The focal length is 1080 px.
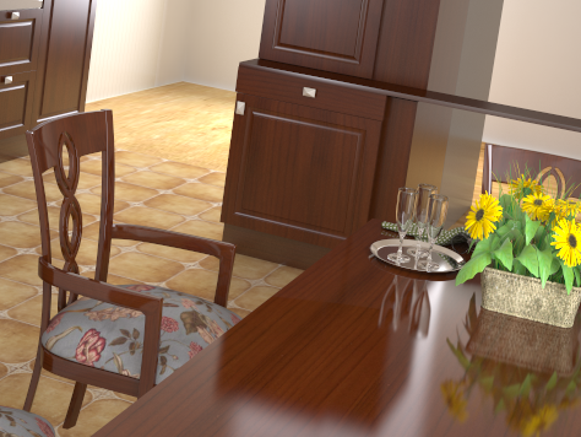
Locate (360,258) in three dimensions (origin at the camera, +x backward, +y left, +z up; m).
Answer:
(-2.27, -0.15, -0.08)

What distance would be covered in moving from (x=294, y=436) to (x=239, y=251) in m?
3.07

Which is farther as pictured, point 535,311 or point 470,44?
point 470,44

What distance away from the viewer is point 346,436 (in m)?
1.54

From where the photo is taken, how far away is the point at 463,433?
5.20 ft

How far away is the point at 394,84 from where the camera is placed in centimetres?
431

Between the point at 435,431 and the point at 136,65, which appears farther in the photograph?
the point at 136,65

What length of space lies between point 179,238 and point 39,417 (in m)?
0.68

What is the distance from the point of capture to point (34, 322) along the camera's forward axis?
368 cm

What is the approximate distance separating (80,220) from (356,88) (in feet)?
6.46

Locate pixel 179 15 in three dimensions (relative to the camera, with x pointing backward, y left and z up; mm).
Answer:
(-8059, 837, 1511)

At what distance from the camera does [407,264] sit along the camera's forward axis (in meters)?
2.27

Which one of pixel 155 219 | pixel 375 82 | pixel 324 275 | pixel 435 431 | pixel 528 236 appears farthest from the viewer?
pixel 155 219

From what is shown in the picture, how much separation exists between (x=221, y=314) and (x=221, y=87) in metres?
6.04

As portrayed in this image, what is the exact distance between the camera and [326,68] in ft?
14.4

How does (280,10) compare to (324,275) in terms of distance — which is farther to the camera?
(280,10)

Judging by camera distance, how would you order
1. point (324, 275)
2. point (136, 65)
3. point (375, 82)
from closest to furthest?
point (324, 275) → point (375, 82) → point (136, 65)

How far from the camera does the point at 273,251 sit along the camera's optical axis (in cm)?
452

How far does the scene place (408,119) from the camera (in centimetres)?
420

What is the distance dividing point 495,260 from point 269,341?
499 mm

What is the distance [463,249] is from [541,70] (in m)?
5.26

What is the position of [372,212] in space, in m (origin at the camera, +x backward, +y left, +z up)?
(-4.34, -0.32, 0.02)

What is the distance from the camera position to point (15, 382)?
10.7 feet
